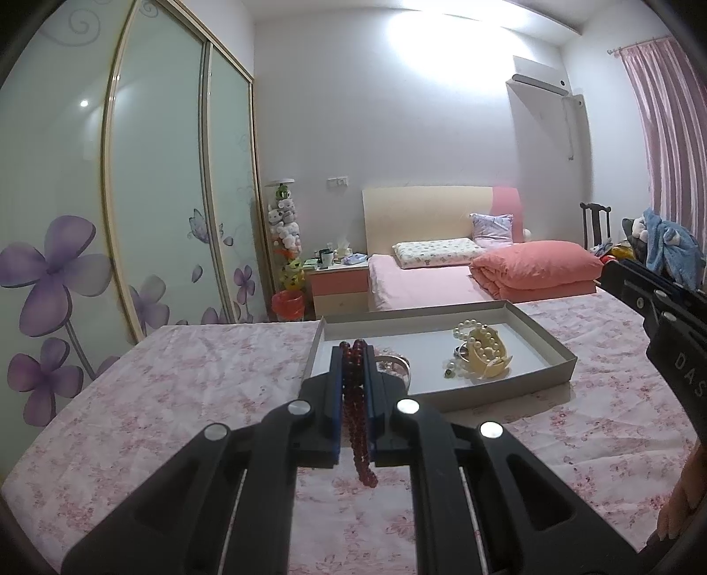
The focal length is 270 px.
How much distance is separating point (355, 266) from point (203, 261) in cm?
108.0

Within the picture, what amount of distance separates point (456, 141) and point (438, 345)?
2284mm

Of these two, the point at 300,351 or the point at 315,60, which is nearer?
the point at 300,351

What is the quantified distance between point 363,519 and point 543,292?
1.324 m

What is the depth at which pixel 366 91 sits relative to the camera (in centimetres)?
190.1

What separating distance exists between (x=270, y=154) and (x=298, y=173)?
314mm

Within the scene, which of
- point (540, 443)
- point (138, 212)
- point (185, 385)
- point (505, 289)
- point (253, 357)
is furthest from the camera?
point (505, 289)

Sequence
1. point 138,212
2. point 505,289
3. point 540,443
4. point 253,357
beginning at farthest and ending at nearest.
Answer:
point 505,289 > point 138,212 > point 253,357 > point 540,443

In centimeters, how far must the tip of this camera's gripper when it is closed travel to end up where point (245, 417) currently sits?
21.1

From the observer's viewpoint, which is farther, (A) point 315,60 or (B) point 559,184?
(B) point 559,184

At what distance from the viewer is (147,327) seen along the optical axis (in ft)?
2.762

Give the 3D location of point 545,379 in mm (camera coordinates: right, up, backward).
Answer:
(216, -102, -237)

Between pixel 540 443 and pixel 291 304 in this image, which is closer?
pixel 540 443

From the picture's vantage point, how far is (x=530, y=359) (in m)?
0.305

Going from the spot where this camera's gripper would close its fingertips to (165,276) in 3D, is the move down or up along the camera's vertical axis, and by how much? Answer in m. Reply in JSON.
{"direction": "up", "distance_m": 0.088}

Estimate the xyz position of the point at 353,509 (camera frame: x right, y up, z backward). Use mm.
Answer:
(0, -169, -158)

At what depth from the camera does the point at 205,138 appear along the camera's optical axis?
1.229 metres

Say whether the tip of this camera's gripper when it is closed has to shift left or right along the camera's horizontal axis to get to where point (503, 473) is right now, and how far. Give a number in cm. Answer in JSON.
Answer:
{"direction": "right", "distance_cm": 3.7}

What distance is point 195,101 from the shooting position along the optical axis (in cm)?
109.7

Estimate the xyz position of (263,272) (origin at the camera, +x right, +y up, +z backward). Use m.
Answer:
(-0.758, 0.136, -2.209)

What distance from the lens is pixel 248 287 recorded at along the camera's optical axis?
1891mm

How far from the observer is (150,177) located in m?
0.848

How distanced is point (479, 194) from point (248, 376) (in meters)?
2.344

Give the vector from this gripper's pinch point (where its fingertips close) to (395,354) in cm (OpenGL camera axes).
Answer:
(5.7, -5.3, -22.2)

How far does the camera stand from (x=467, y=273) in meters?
1.648

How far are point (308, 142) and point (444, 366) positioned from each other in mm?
2234

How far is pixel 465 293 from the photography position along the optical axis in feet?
4.506
